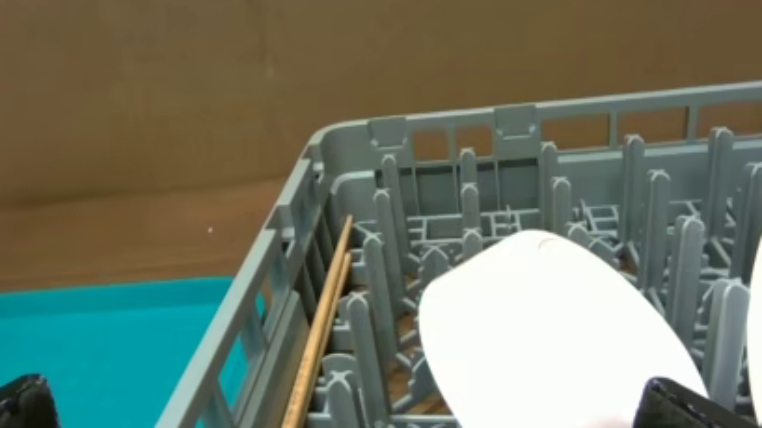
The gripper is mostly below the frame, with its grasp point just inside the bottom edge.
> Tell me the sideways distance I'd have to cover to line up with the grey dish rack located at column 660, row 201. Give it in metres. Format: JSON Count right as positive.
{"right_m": 0.185}
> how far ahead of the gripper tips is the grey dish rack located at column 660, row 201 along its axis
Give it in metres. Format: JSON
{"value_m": 0.249}
